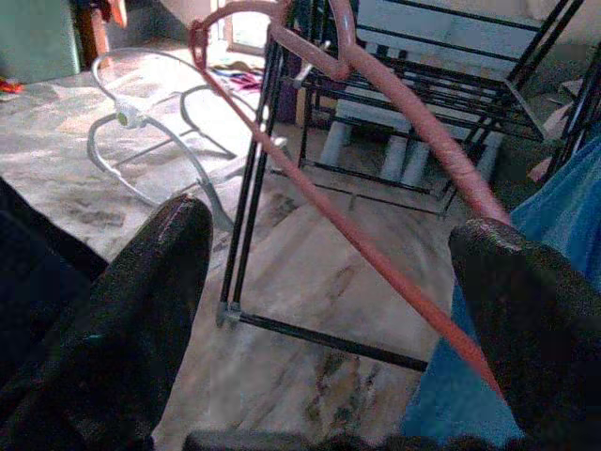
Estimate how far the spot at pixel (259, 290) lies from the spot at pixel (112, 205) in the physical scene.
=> In the real scene, the spot at pixel (112, 205) and the spot at pixel (259, 290) are separated by 0.538 m, point to point.
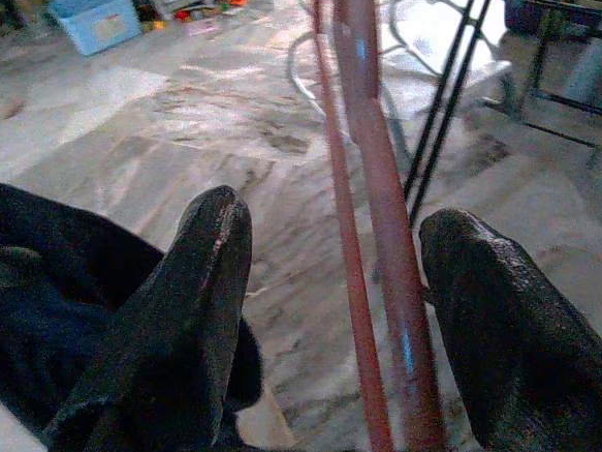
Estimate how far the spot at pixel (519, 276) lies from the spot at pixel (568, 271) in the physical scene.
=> In the real scene, the spot at pixel (568, 271) and the spot at pixel (519, 276) are separated by 0.961 m, point to point.
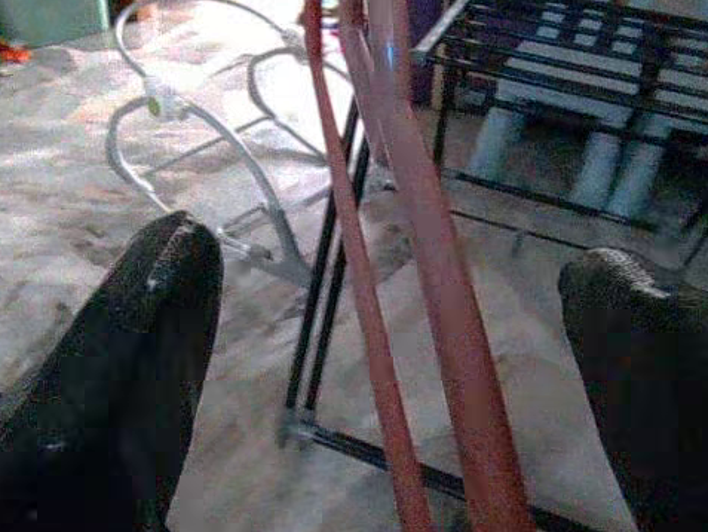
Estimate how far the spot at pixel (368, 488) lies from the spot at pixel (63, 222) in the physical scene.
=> In the real scene, the spot at pixel (63, 222) and the spot at pixel (368, 488) are separated by 0.805 m, point to point.
